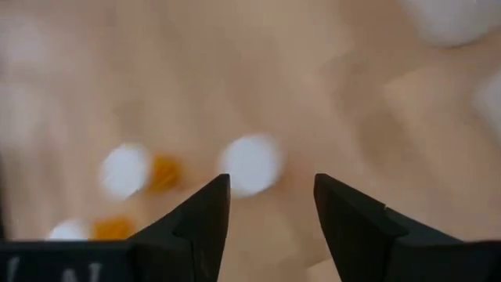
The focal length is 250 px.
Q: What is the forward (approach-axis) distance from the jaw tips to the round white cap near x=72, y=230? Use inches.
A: 3.3
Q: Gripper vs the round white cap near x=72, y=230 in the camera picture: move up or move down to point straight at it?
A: down
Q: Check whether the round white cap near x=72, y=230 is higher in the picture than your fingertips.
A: no
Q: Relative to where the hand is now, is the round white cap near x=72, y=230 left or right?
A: left
